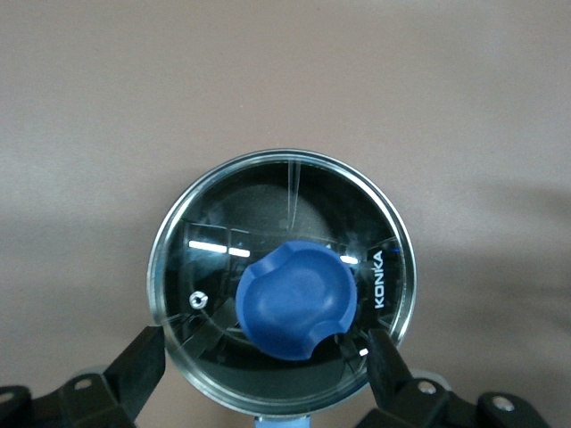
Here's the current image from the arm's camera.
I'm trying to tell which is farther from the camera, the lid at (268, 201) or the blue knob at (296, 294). The lid
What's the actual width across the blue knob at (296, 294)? 5.9 cm
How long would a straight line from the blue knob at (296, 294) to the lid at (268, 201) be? 11.5 cm
